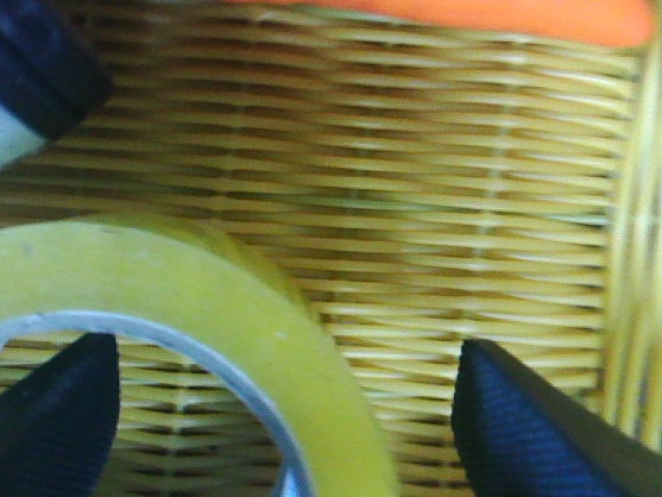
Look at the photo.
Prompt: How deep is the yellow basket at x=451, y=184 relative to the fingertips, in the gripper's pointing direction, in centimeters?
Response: ~5.2 centimeters.

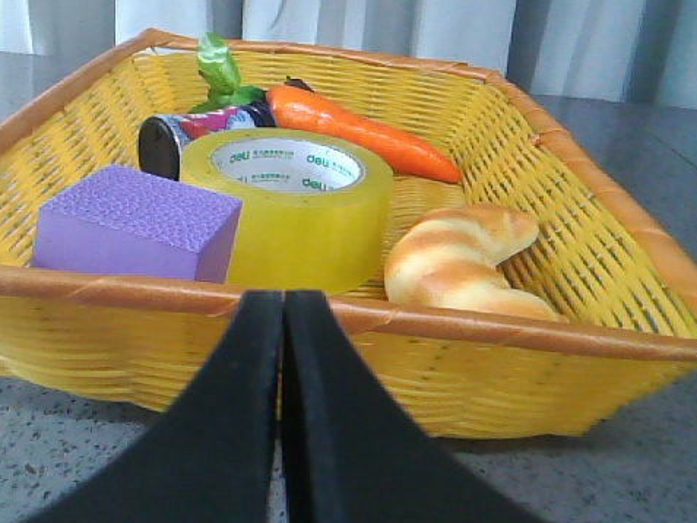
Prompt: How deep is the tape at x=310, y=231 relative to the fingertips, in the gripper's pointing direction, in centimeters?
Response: ~19.3 centimeters.

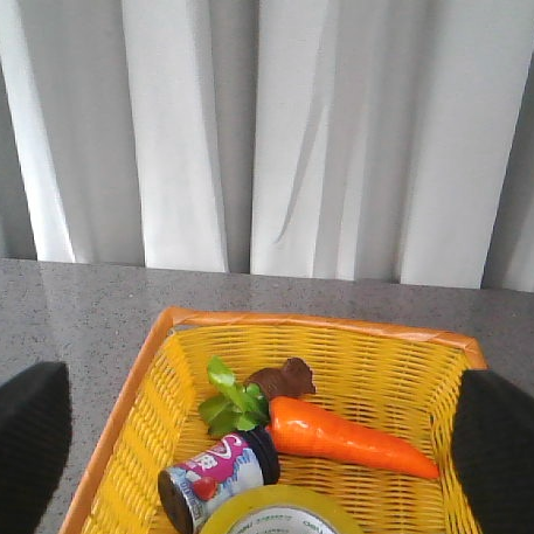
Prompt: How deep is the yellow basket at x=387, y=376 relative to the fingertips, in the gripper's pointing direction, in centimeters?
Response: ~35.2 centimeters.

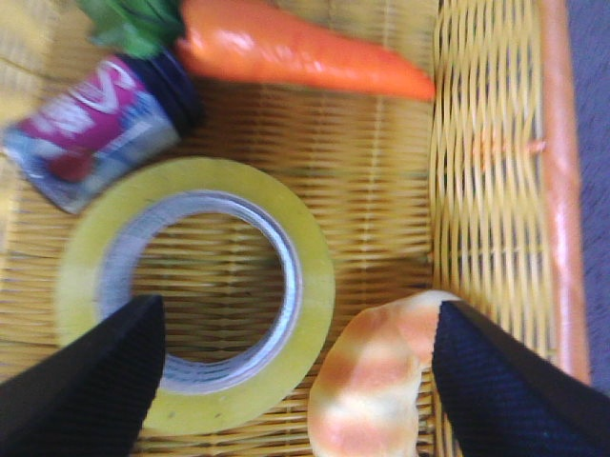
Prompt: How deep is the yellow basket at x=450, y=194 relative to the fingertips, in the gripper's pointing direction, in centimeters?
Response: ~14.7 centimeters.

